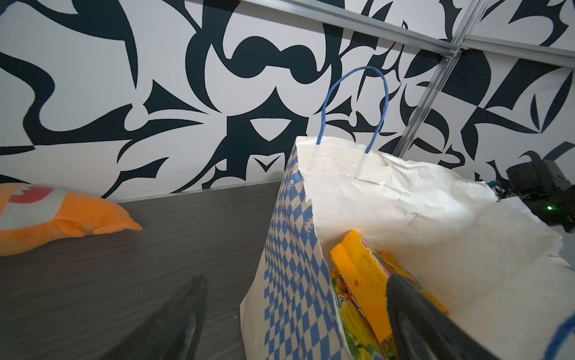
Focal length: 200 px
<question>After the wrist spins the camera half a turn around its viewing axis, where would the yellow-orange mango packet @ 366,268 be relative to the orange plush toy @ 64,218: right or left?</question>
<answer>left</answer>
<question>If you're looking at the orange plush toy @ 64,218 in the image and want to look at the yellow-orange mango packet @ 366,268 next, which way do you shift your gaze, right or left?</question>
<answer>right</answer>
